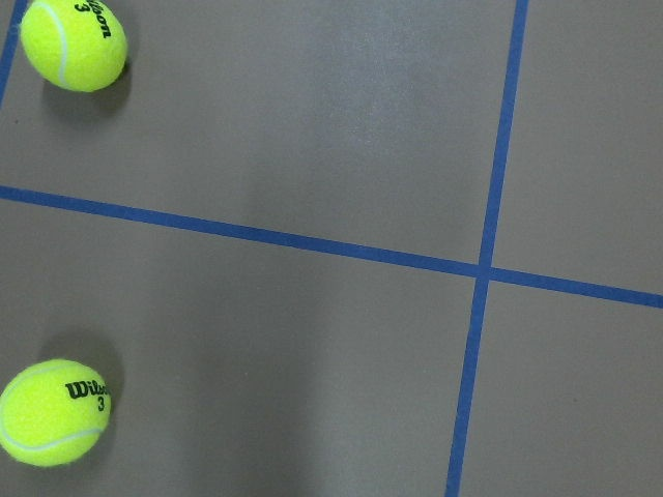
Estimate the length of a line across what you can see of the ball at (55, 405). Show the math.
True size ≈ 6.7 cm
Edges: (55, 359), (55, 465)
Size in pixels = 465 - 359 = 106 px
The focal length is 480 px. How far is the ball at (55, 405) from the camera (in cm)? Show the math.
Distance = focal length · true size / size in pixels = 480 · 6.7 / 106 = 30.3 cm
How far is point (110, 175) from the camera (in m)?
0.378
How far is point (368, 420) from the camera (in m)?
0.363
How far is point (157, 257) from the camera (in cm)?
37.3
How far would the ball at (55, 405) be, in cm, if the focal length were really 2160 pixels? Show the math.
Distance = focal length · true size / size in pixels = 2160 · 6.7 / 106 = 136.5 cm
